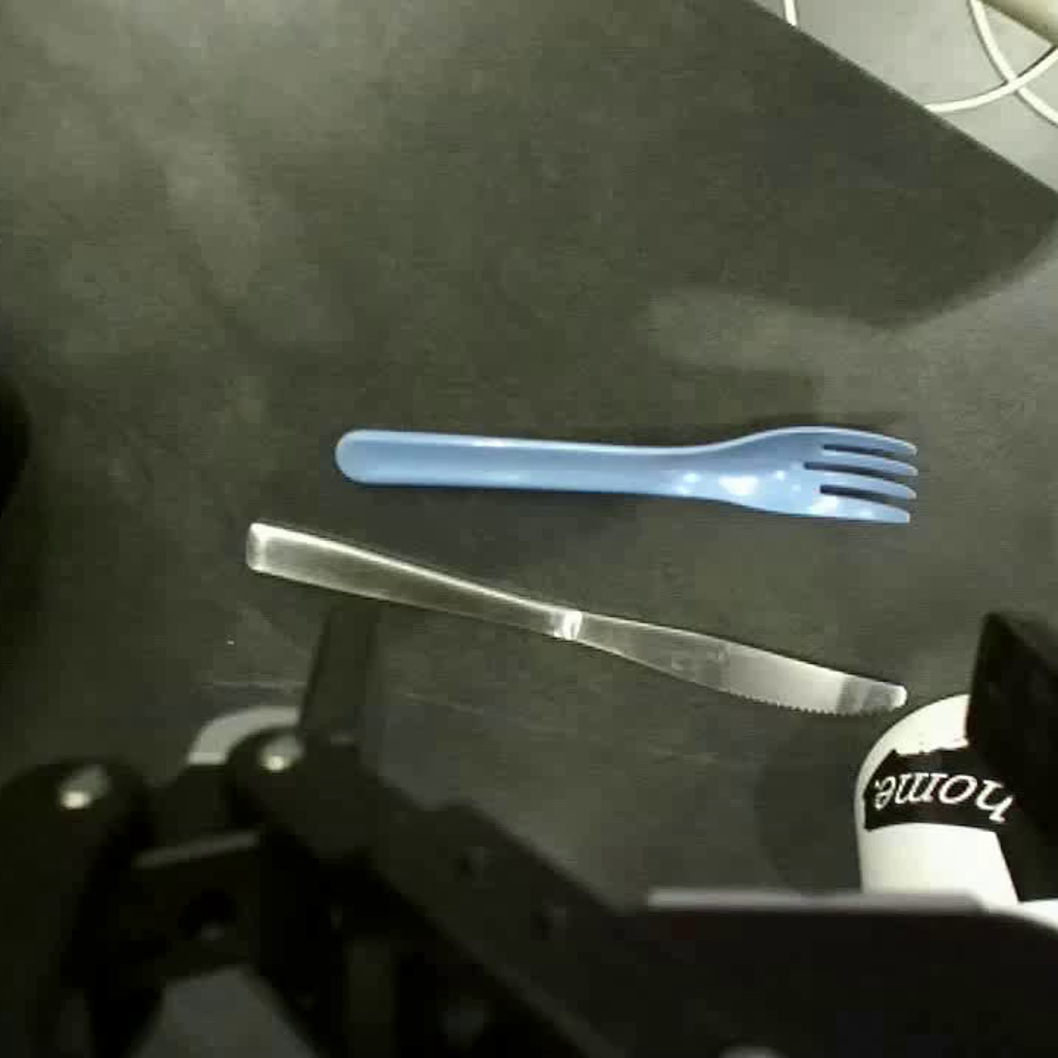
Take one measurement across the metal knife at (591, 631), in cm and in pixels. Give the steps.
Actual size ≈ 21.7 cm
Edges: (247, 543), (893, 710)
Size in the image = √((893 - 247)² + (710 - 543)²) = 667 px
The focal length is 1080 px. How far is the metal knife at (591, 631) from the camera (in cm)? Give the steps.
Distance = focal length · actual size / size in the image = 1080 · 21.7 / 667 = 35.1 cm
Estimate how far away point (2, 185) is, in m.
0.34
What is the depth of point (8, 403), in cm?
37.1
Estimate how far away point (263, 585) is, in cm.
37.7
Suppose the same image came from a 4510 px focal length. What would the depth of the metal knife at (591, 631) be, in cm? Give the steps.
Distance = focal length · actual size / size in the image = 4510 · 21.7 / 667 = 146.7 cm
